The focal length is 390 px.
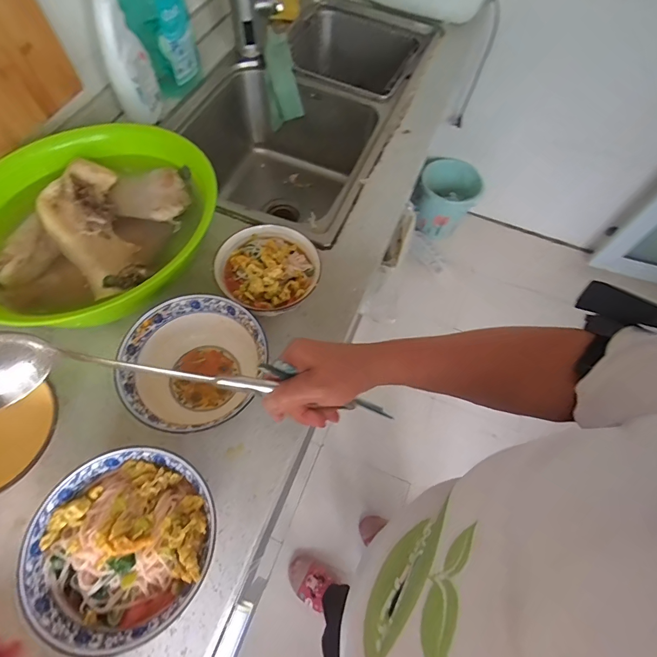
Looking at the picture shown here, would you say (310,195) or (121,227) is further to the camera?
(310,195)

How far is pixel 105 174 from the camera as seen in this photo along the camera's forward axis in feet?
1.898

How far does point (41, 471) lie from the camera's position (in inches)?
18.17

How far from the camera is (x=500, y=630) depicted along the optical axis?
0.181 metres

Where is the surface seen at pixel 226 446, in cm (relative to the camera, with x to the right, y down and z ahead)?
(-13.2, 15.2, 50.6)

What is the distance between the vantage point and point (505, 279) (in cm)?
154.4

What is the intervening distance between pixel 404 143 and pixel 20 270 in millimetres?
661

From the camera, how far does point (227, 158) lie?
98.6 centimetres

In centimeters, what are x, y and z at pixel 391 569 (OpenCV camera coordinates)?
(5.5, 21.2, 34.5)

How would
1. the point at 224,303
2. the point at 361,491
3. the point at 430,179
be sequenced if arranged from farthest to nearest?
the point at 430,179, the point at 361,491, the point at 224,303

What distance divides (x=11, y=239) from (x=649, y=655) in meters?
0.709

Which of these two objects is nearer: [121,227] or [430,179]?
[121,227]

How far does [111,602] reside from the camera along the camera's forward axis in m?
0.366

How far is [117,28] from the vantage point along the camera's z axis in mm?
625

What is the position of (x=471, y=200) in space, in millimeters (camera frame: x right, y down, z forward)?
(560, -500, 1533)

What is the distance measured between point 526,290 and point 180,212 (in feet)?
4.517

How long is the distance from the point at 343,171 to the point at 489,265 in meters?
0.890

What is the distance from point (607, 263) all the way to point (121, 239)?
1.658 meters

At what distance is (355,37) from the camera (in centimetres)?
98.5

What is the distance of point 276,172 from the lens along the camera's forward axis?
101.1 cm

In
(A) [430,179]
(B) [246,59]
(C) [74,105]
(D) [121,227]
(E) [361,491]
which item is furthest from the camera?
(A) [430,179]

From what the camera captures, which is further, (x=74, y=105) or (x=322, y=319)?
(x=74, y=105)

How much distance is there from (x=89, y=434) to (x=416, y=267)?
48.94 inches
